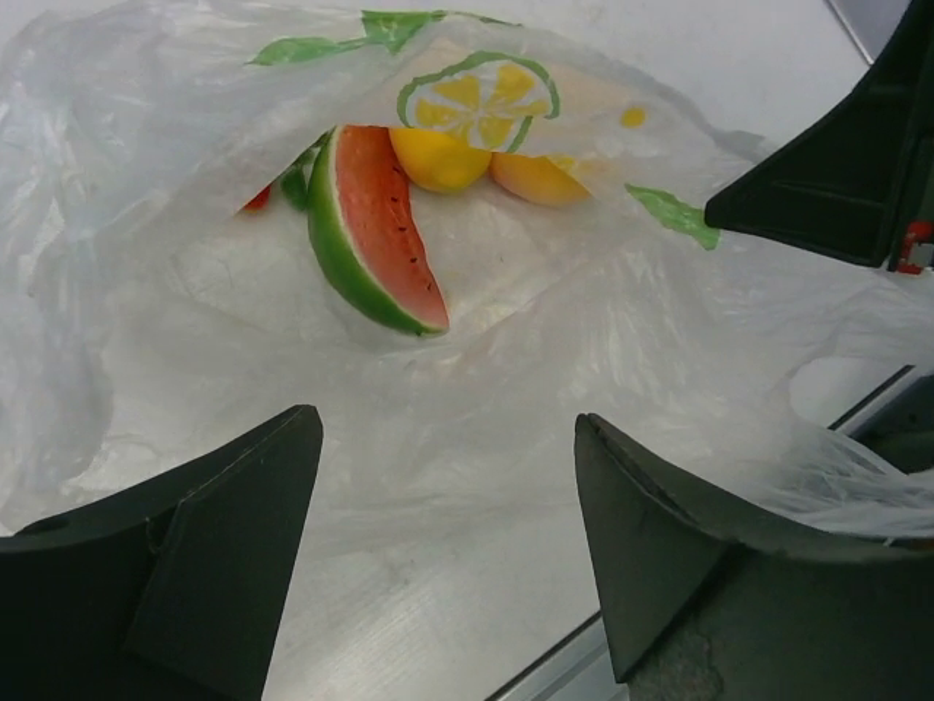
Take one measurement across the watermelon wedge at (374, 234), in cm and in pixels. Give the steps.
Real size ≈ 6.4 cm
Edges: (315, 252), (413, 223)
Size in the image = √((413 − 315)² + (252 − 223)²) = 102 px
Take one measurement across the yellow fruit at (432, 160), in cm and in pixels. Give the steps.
Real size ≈ 5.5 cm
Edges: (395, 148), (479, 176)
Size in the image = √((479 − 395)² + (176 − 148)²) = 89 px
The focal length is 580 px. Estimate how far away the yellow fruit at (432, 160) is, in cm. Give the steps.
Depth = focal length × real size / size in the image = 580 × 5.5 / 89 = 35.8 cm
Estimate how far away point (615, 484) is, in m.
0.106
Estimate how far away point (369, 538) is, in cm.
33.0
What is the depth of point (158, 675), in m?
0.076
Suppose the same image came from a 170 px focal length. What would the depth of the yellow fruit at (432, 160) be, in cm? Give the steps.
Depth = focal length × real size / size in the image = 170 × 5.5 / 89 = 10.5 cm
